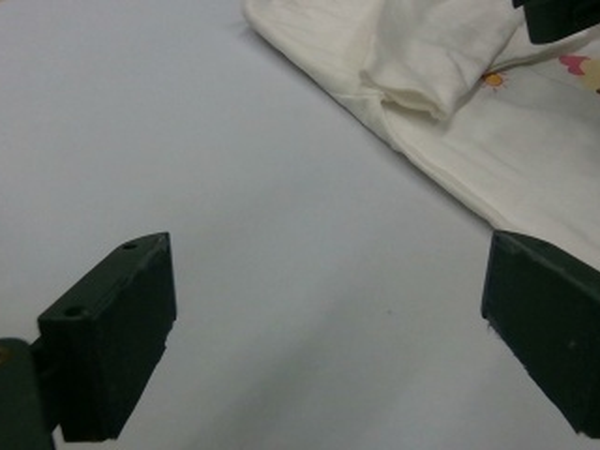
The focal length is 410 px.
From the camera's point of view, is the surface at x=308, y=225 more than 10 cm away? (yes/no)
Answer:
Yes.
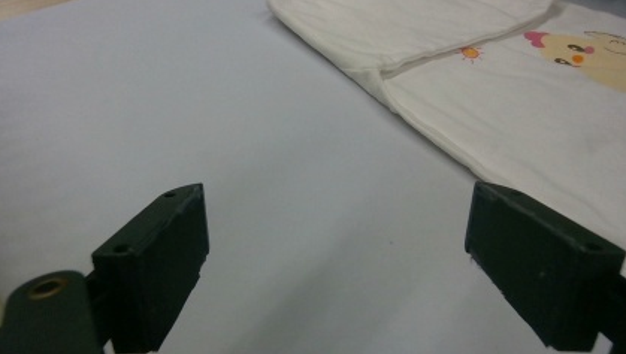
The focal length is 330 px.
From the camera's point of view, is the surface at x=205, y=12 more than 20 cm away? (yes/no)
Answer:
Yes.
